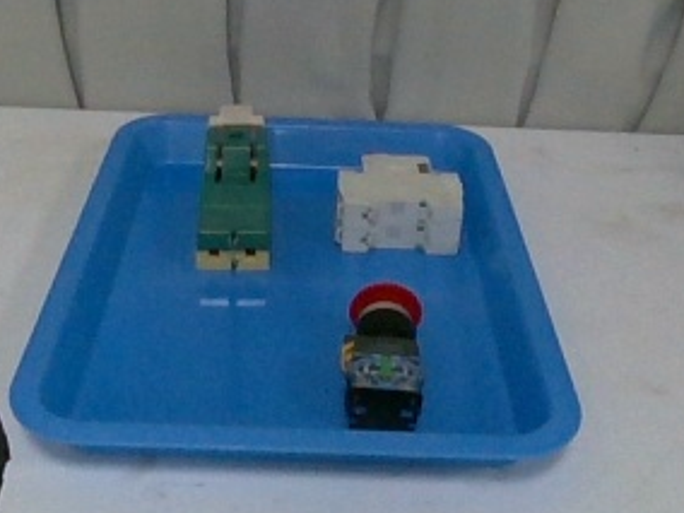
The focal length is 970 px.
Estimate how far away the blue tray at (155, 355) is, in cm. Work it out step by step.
True size ≈ 26.1 cm
Opposite edges: (55, 281), (541, 297)
Apparent size = sqrt((541 - 55)^2 + (297 - 281)^2) = 486 px
Distance = focal length * true size / apparent size = 970 * 26.1 / 486 = 52.1 cm
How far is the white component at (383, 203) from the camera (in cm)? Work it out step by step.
True size ≈ 7.5 cm
Opposite edges: (339, 202), (461, 206)
Apparent size = sqrt((461 - 339)^2 + (206 - 202)^2) = 122 px
Distance = focal length * true size / apparent size = 970 * 7.5 / 122 = 59.6 cm
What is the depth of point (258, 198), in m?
0.60
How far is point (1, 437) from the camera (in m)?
0.10
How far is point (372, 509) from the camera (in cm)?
43.1
